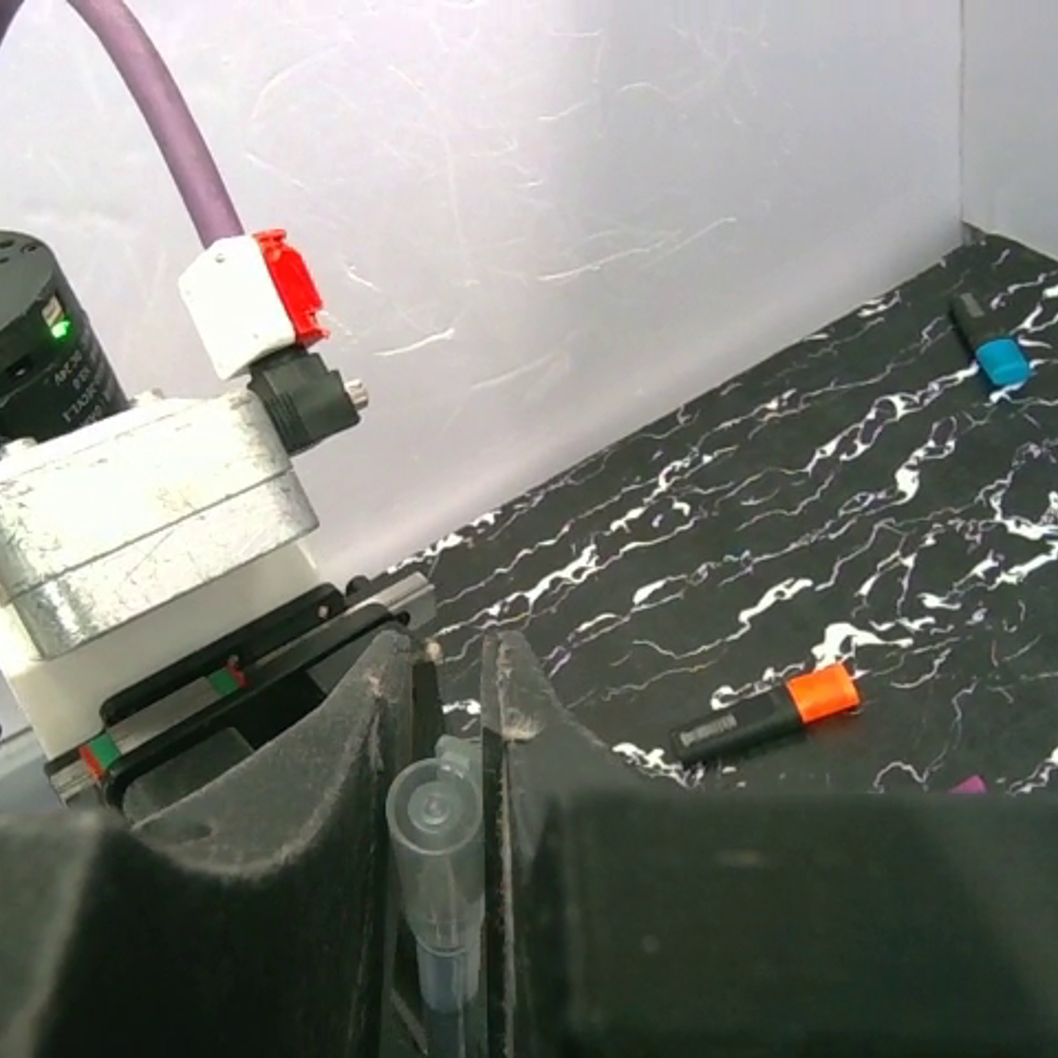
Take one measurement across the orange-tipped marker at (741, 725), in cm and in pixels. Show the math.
Physical span ≈ 10.8 cm
Endpoints: (675, 753), (853, 681)
Apparent span = √((853 − 675)² + (753 − 681)²) = 192 px
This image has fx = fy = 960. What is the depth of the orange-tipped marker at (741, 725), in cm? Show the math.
Depth = focal length × physical span ÷ apparent span = 960 × 10.8 ÷ 192 = 54.0 cm
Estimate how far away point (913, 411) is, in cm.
68.0
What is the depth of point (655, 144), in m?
0.663
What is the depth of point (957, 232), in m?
0.809
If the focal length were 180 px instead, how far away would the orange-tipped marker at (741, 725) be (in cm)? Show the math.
Depth = focal length × physical span ÷ apparent span = 180 × 10.8 ÷ 192 = 10.1 cm
